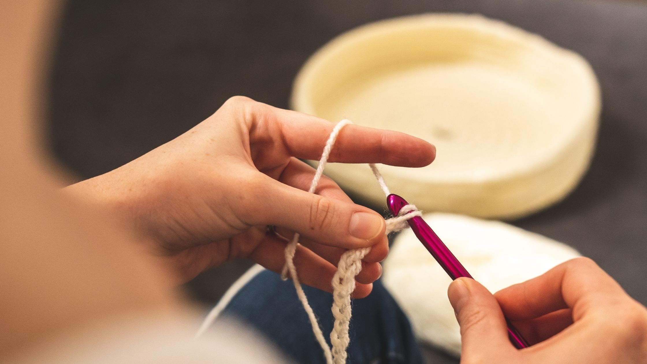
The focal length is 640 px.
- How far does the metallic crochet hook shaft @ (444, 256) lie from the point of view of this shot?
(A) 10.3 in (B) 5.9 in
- (A) 10.3 in
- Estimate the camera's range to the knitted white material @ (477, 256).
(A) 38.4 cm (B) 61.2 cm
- (A) 38.4 cm
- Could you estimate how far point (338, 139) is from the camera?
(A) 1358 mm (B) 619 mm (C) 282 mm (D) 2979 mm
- (C) 282 mm
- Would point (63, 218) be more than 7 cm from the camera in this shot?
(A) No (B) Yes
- (B) Yes
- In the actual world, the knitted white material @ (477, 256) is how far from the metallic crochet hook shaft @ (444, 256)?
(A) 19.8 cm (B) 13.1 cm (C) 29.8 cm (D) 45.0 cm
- (B) 13.1 cm
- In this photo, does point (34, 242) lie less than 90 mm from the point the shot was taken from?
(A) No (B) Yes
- (A) No
